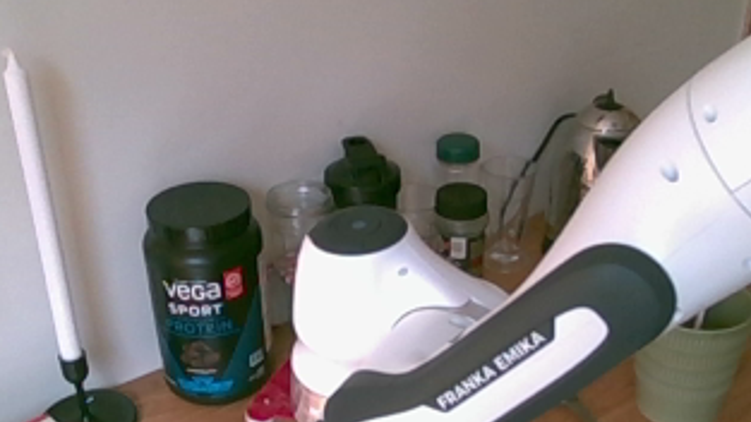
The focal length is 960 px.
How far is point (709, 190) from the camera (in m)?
0.473
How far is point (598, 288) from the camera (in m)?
0.492
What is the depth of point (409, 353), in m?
0.616
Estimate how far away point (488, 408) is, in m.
0.549
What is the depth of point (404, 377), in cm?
57.9
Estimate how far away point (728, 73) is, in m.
0.470
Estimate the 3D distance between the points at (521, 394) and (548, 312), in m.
0.056
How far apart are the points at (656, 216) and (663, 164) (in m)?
0.027
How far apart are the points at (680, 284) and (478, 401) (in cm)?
13.1
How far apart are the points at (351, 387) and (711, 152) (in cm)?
25.7
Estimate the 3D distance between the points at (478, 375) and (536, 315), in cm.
5.3
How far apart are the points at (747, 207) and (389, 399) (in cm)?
22.9
